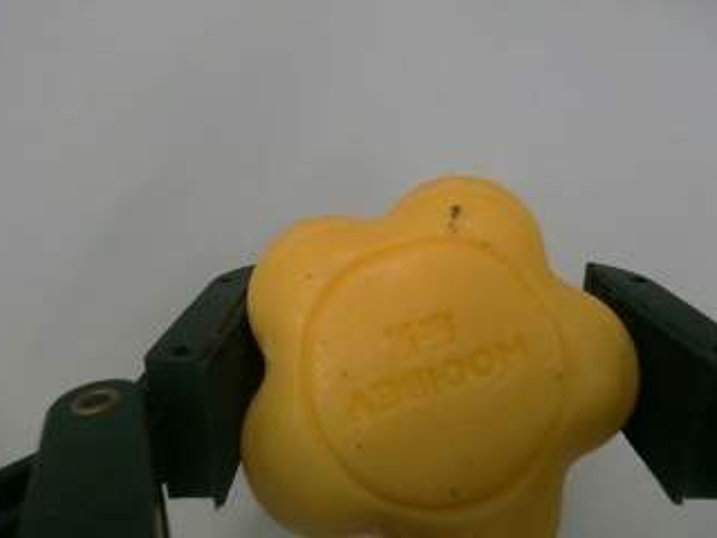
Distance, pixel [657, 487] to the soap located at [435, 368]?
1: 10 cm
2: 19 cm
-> 1
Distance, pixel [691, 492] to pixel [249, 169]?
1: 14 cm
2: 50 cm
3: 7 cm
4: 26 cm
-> 1
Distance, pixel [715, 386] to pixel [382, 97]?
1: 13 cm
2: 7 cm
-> 1
